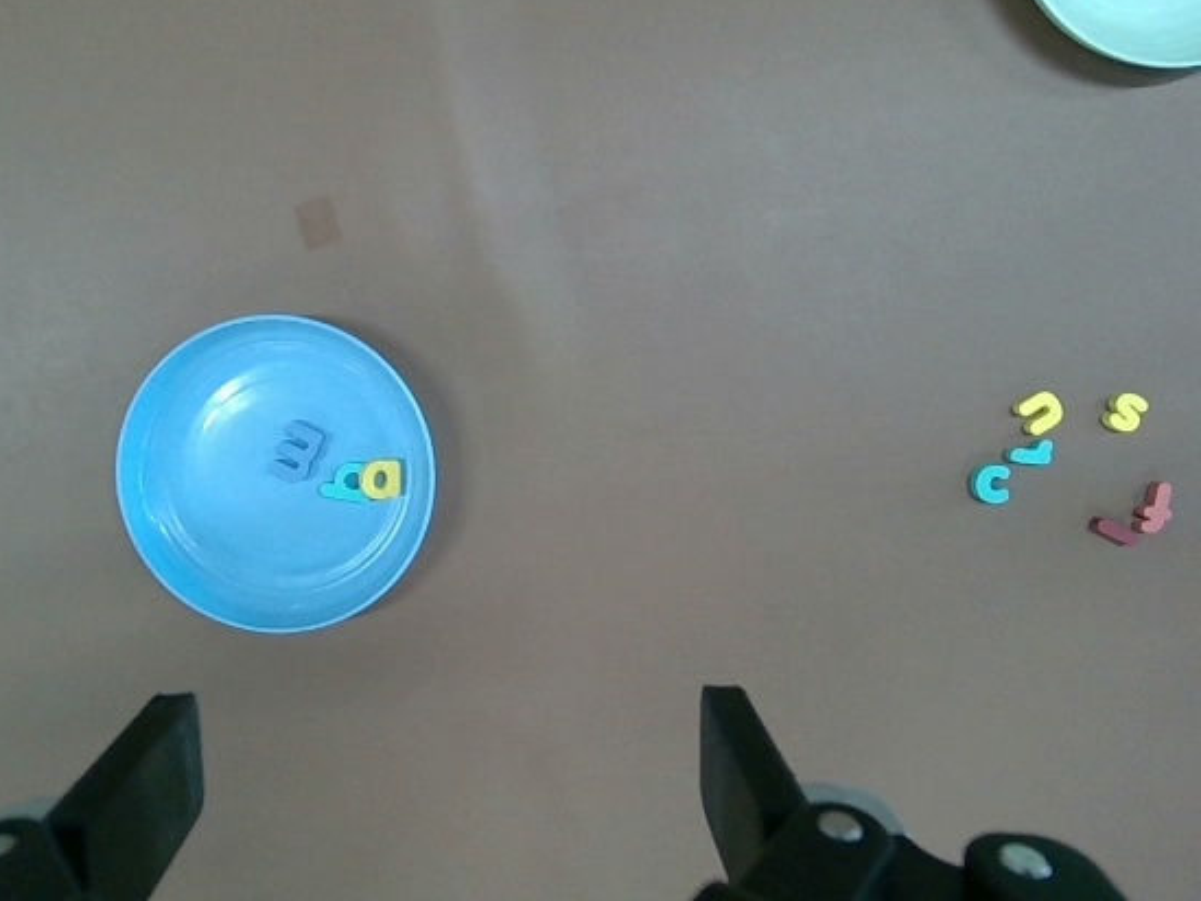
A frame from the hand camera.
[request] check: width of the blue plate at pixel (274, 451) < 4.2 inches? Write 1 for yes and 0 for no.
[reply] 0
